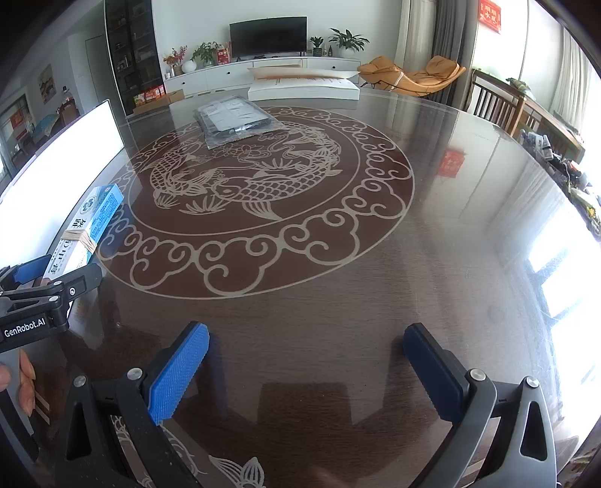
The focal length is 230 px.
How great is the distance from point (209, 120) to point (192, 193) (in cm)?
17.2

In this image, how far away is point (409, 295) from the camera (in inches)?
5.07

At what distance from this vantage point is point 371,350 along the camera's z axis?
0.11 meters

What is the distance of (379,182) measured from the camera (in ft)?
0.64

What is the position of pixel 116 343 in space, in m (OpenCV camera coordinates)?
(-0.122, 0.055, 0.106)

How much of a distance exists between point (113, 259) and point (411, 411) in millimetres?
233

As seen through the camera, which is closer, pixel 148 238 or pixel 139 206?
pixel 148 238

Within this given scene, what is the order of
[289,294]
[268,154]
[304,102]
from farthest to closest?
1. [304,102]
2. [268,154]
3. [289,294]

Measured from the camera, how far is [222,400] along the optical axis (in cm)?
9.5

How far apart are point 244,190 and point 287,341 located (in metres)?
0.13

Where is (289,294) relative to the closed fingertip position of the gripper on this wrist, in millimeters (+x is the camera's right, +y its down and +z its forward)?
(-10, -16, 1)

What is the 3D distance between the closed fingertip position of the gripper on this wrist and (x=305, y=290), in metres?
0.02

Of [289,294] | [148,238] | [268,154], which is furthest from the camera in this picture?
[268,154]

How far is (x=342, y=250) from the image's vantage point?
149 mm

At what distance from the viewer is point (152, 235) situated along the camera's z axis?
15.8 centimetres

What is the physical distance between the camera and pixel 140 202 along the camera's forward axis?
185mm

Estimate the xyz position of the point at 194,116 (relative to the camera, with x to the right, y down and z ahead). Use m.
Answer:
(-0.201, -0.260, 0.329)

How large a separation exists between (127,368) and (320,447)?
11.8cm

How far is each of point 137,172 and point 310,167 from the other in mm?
219

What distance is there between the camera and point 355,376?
0.10m

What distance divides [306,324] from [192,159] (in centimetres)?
22.1

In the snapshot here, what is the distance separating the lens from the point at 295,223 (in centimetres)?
16.2

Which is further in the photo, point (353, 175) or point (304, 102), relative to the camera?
point (304, 102)

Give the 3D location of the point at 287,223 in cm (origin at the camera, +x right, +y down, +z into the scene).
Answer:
(-1.2, -2.4, 16.2)

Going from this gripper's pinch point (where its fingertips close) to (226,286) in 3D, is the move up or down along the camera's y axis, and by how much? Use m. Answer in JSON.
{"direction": "up", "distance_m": 0.020}

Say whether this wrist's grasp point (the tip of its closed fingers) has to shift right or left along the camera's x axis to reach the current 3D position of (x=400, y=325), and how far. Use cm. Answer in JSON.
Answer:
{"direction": "right", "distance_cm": 5.3}
